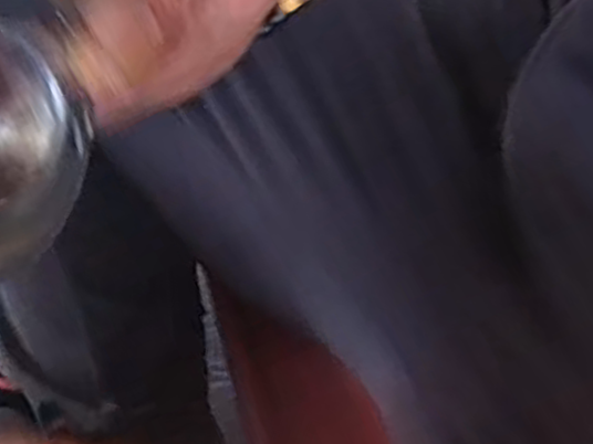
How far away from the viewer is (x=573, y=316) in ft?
1.18

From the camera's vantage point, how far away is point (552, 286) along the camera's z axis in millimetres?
368

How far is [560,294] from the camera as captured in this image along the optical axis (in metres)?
0.36

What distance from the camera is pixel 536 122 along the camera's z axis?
35.8 centimetres

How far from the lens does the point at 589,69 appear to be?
0.32m
